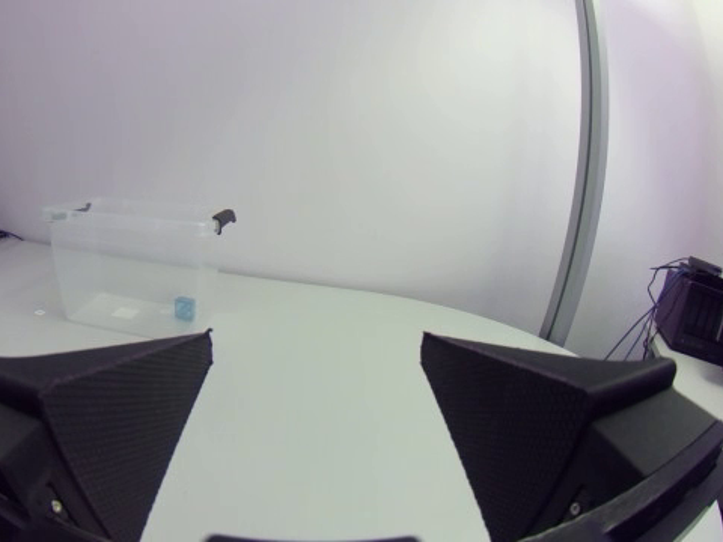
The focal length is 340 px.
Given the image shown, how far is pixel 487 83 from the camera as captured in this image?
28.41 inches

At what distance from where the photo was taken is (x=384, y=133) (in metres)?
0.732

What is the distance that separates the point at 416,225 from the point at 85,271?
2.248ft

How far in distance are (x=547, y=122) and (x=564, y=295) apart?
467 millimetres

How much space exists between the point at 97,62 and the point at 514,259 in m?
1.244

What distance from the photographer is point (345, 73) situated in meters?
0.681

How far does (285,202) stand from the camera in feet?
2.459

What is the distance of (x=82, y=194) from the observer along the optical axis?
2.189ft

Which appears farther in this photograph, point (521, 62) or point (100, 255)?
point (521, 62)

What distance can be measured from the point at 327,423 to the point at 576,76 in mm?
1062

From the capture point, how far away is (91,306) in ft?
1.278

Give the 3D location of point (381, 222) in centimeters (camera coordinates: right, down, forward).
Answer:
(4.8, -11.3, 79.0)

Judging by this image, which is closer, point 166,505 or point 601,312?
point 166,505

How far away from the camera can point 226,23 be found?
60.5 cm

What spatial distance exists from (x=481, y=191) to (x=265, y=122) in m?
0.538

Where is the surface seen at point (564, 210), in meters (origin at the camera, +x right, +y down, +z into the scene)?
(0.581, -0.162, 0.842)

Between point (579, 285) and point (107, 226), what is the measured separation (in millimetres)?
837

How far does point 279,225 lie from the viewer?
30.02 inches

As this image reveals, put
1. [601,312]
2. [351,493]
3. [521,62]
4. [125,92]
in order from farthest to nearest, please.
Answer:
[601,312], [521,62], [125,92], [351,493]

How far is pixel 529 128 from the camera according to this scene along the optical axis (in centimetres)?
76.6

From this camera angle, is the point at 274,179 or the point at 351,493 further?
the point at 274,179

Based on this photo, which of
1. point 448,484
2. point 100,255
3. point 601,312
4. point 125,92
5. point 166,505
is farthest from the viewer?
point 601,312

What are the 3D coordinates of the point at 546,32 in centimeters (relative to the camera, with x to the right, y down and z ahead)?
(55.1, -65.5, 69.0)
